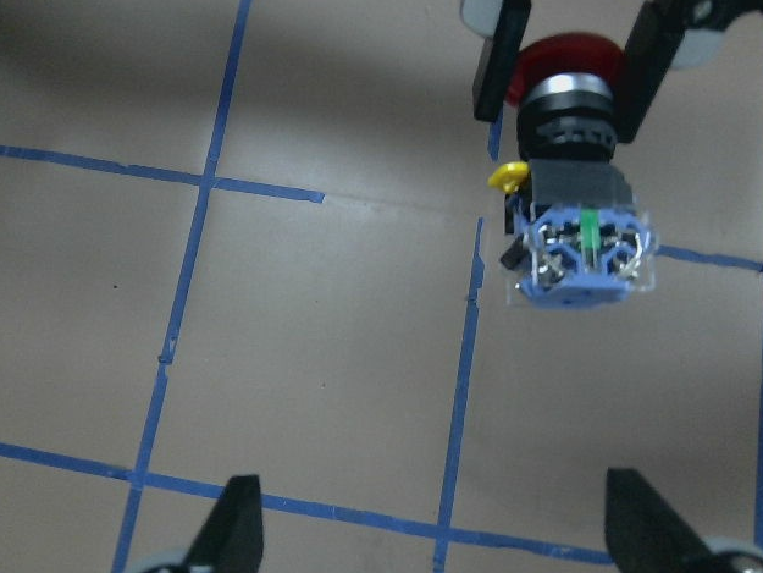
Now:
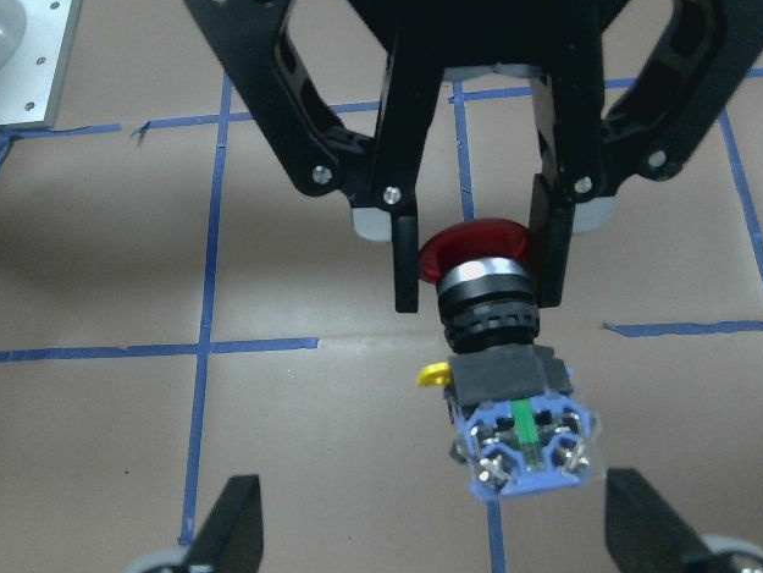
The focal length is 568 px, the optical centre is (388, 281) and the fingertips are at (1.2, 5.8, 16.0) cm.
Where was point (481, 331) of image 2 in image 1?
[563, 143]
